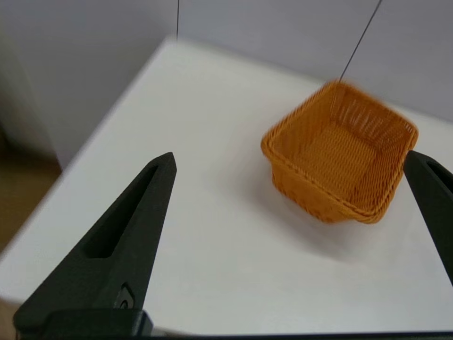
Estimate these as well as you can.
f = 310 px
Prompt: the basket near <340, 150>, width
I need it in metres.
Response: Approximately 0.201 metres.

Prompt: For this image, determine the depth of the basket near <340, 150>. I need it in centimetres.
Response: I'd say 59.8 centimetres.

